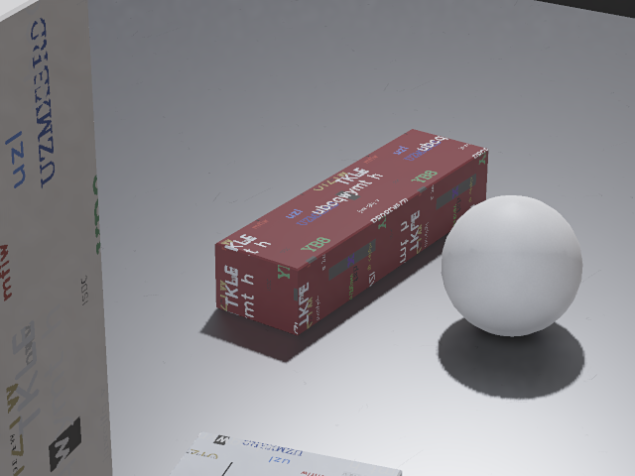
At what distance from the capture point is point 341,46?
1.216m

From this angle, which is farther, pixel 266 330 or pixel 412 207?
pixel 412 207

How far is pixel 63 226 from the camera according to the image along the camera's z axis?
0.461 m

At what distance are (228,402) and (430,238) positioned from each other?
187 millimetres

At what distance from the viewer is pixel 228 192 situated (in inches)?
39.30

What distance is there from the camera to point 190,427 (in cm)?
77.6

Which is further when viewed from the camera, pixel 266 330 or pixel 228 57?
pixel 228 57

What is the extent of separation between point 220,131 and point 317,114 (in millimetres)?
65

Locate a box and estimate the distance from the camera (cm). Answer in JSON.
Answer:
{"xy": [348, 230], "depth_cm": 87.2}

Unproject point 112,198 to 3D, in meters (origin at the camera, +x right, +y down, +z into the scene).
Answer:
(-0.114, -0.022, 0.990)

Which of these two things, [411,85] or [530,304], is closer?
[530,304]

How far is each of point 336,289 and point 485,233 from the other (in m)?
0.088

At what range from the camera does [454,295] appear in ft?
2.732

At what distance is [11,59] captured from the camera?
16.65 inches

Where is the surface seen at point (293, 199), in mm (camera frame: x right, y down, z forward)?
(-12, -19, 904)

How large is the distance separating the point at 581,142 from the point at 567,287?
0.260m

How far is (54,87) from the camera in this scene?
1.457 ft

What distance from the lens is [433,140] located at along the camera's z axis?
38.39 inches
